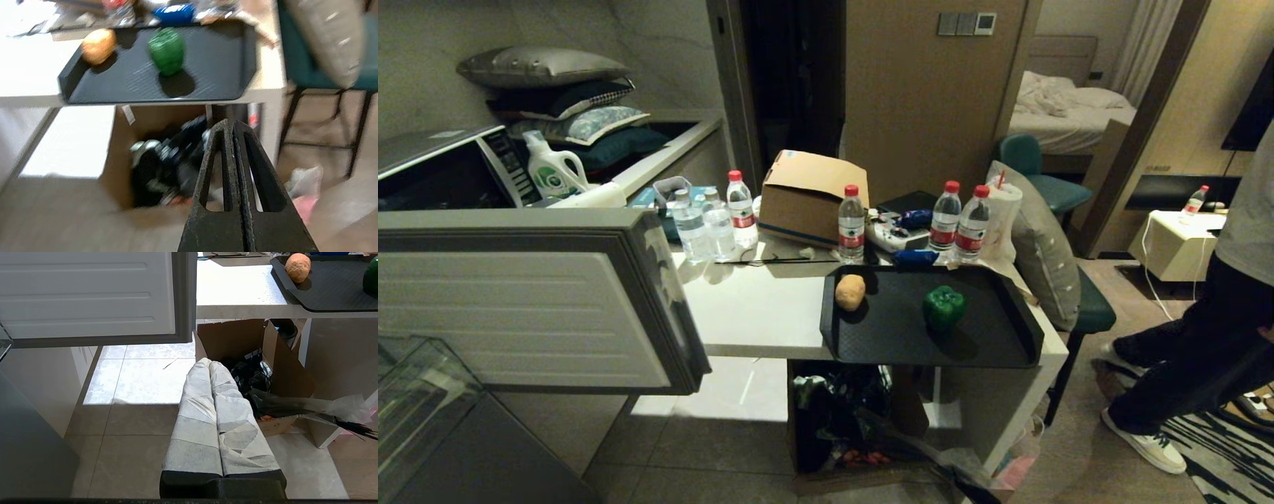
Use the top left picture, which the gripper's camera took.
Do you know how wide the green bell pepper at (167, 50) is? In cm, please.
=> Somewhere near 7.1 cm.
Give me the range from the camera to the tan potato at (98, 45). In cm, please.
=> Roughly 61.7 cm from the viewpoint.
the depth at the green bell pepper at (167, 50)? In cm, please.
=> The camera is 52.6 cm from the green bell pepper at (167, 50).
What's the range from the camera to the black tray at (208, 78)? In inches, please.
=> Looks like 21.9 in.
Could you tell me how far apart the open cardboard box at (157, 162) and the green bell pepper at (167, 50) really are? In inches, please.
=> My estimate is 30.7 in.
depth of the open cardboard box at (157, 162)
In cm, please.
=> Looks like 123.8 cm.
